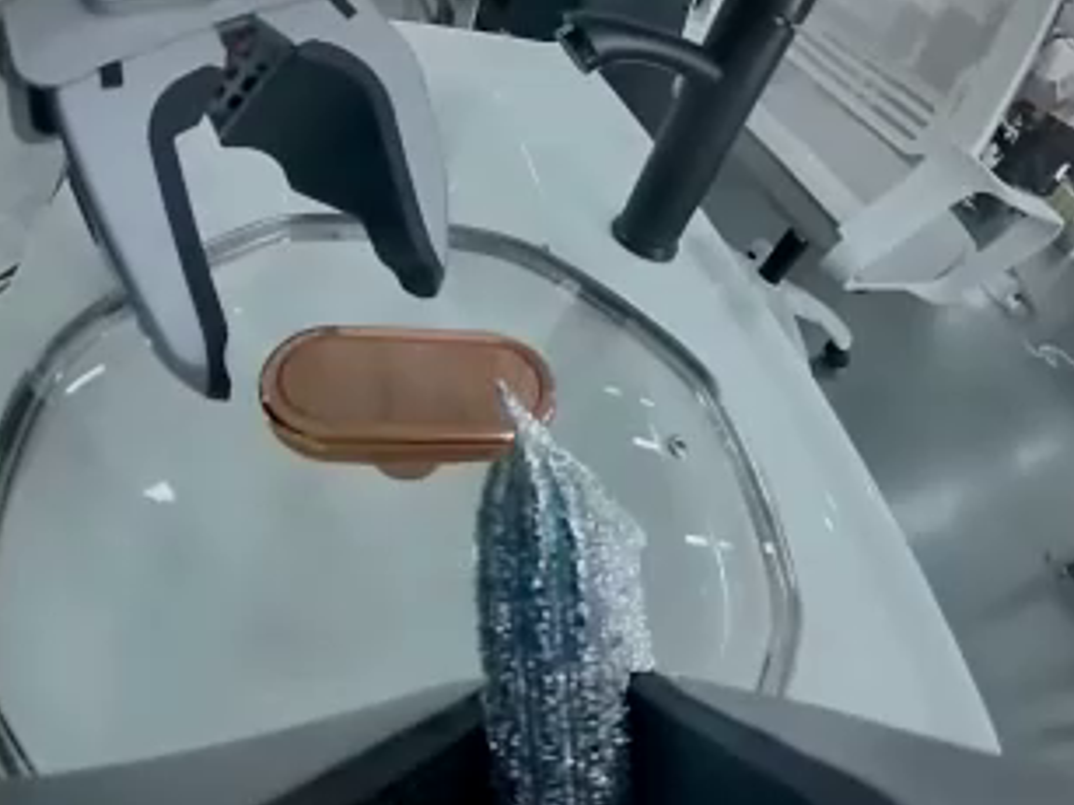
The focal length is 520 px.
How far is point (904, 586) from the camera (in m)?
0.224
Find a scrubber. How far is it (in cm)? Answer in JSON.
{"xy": [554, 698], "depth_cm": 7.8}
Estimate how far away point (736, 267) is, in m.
0.338
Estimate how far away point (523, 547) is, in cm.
8.2
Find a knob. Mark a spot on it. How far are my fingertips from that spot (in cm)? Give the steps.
Where the fingertips would meet: pixel (546, 663), depth ≈ 10.7 cm
Knob: pixel (404, 397), depth ≈ 12.5 cm
Forward = object depth − fingertip depth = 12.5 − 10.7 = 1.8 cm
Right of the fingertips ≈ -3.6 cm
Down from the fingertips ≈ -5.8 cm
Distance = √(forward² + right² + down²) = √(1.8² + (-3.6)² + (-5.8)²) = 7.1 cm
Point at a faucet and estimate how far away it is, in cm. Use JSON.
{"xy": [715, 106], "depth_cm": 24.8}
